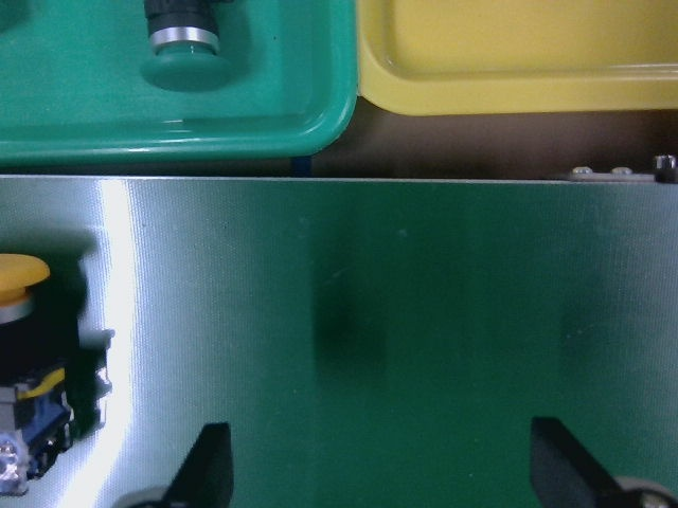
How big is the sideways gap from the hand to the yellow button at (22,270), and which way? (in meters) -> Left: 0.123 m
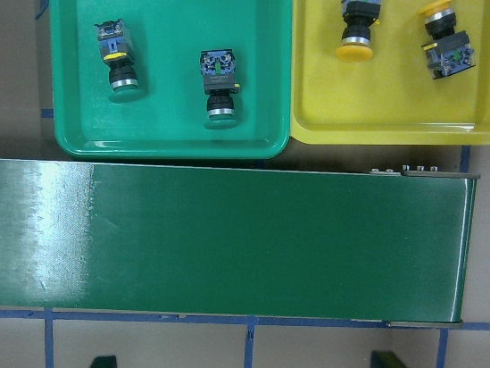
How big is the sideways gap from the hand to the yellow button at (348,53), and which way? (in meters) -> Right: 0.134 m
